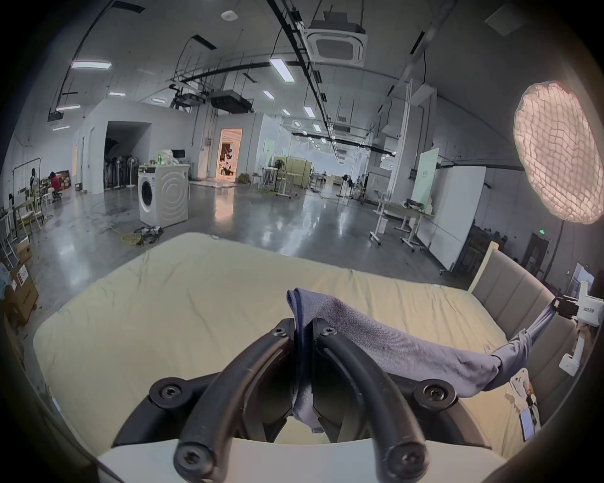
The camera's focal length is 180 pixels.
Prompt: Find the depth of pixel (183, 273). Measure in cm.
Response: Around 65.7 centimeters.

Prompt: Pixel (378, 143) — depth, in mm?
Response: Around 6106 millimeters.

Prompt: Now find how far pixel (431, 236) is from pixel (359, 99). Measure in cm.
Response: Around 607.0 centimeters.

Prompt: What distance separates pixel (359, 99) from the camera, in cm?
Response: Around 543.2 centimeters.

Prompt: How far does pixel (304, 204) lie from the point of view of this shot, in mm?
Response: Around 4929 millimeters.

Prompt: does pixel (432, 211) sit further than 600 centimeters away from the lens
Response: No.

